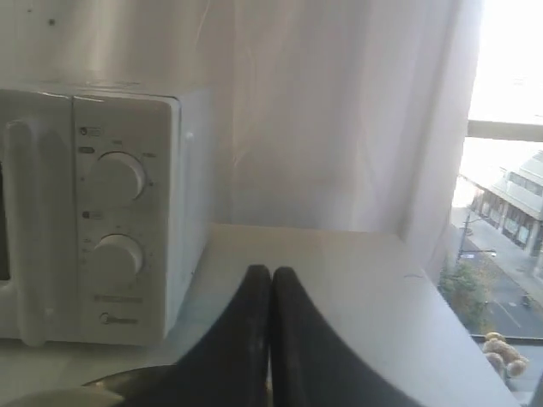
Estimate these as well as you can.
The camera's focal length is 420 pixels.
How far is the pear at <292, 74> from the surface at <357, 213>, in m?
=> not visible
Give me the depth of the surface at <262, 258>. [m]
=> 0.605 m
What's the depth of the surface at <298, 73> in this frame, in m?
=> 0.675 m
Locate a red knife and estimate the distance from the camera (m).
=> no red knife in view
